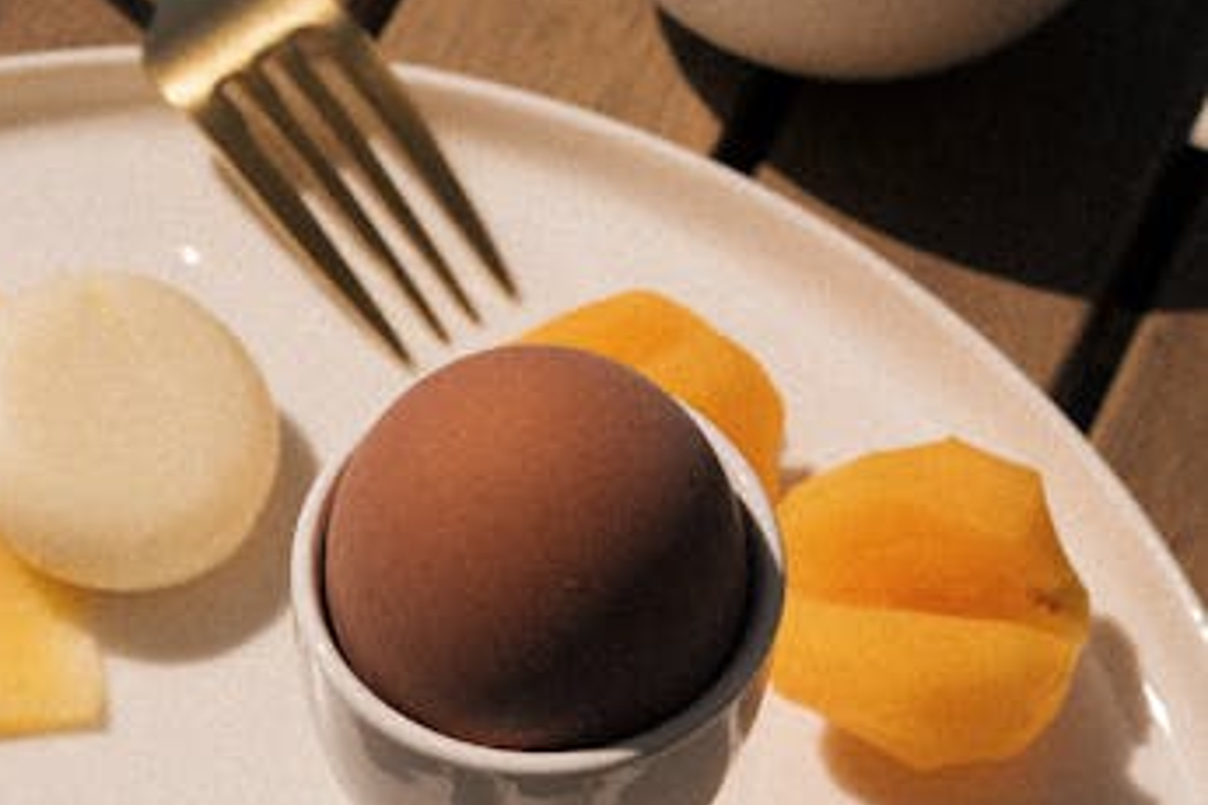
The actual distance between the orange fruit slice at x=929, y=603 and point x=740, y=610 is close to 51 mm.
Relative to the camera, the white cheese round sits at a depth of 488 mm.
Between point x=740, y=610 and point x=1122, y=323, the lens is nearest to point x=740, y=610.
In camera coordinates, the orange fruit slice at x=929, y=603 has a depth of 468 mm.
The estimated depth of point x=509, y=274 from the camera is 515 mm.
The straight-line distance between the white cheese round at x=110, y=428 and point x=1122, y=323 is 130 mm.
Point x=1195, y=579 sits 497 mm from the camera.
